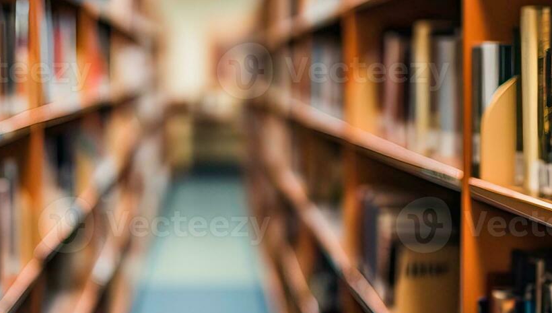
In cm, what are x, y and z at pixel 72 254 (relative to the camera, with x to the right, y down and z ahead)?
(-79, 38, 245)

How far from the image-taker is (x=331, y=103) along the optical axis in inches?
102

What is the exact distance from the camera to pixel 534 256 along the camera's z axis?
116cm

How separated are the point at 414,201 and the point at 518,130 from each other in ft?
2.39

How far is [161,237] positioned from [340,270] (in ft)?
10.4

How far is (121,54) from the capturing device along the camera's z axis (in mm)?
3661

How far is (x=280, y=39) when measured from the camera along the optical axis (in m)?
3.63

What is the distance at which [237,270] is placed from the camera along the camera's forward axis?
13.9ft

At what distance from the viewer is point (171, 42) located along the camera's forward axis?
25.9 feet

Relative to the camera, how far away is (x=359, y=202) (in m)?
1.94

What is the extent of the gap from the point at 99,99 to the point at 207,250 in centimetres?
225

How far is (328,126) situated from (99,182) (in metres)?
1.16

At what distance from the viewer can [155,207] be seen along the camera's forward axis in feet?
17.2

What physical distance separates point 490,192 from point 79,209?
1.57 meters

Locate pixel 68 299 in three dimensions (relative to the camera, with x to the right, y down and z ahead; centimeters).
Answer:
(-78, 54, 240)

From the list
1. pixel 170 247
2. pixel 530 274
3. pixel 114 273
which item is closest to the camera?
pixel 530 274

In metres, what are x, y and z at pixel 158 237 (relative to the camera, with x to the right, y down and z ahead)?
(-0.91, 0.62, 4.97)

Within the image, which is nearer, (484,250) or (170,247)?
(484,250)

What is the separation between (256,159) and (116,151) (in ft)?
5.71

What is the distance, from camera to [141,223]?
4.18 metres

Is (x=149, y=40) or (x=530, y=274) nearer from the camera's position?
(x=530, y=274)

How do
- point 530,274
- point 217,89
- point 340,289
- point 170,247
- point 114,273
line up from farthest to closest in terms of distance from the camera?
point 217,89 → point 170,247 → point 114,273 → point 340,289 → point 530,274

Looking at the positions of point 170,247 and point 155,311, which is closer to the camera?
point 155,311
